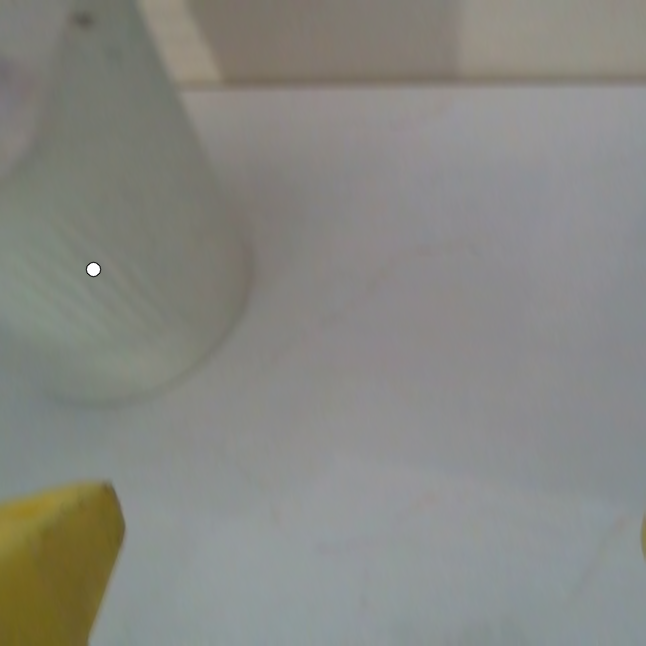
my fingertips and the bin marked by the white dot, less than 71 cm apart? yes
